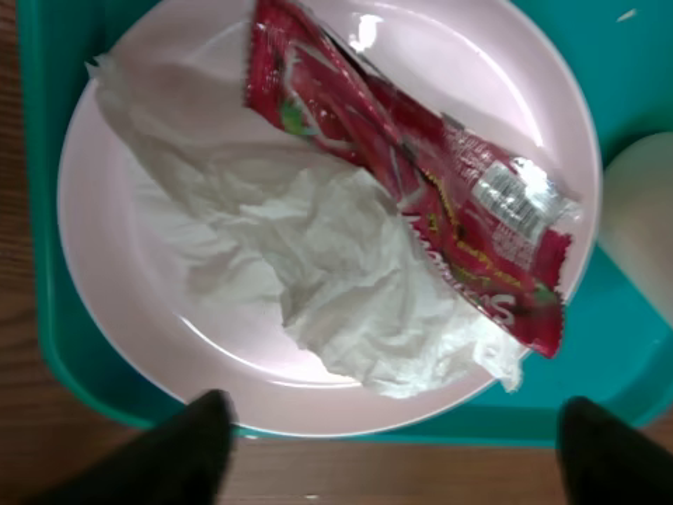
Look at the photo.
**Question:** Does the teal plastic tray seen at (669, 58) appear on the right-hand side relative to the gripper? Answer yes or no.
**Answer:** Yes.

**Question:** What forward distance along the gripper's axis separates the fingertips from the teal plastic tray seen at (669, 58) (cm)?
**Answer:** 11.4

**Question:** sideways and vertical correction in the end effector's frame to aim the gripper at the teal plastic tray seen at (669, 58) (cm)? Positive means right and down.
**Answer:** 10.2, -6.4

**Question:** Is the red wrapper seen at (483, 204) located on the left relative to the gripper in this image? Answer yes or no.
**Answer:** No.

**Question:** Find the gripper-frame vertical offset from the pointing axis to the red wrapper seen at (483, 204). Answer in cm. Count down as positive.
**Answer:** -2.3

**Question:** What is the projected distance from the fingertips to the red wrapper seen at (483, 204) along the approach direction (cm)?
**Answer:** 6.4

